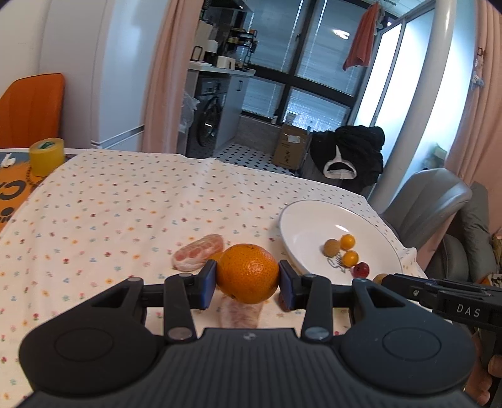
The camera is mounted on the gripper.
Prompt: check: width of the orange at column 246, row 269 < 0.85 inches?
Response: No

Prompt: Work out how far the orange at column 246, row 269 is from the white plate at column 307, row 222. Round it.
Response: 10 inches

